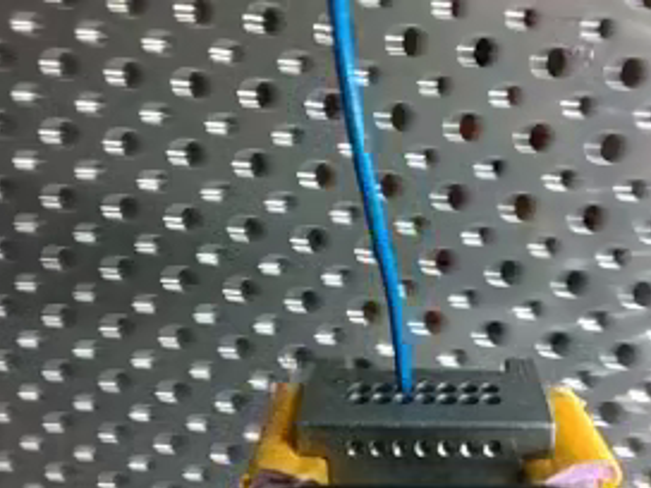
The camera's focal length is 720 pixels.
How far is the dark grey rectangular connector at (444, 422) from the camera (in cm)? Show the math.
Actual size ≈ 4.1 cm
Edges: (297, 422), (551, 422)
Size in pixels = 551 − 297 = 254 px
Distance from the camera = focal length × actual size ÷ size in pixels = 720 × 4.1 ÷ 254 = 11.6 cm
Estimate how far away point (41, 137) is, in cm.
21.8
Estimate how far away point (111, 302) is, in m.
0.234
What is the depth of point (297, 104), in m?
0.206
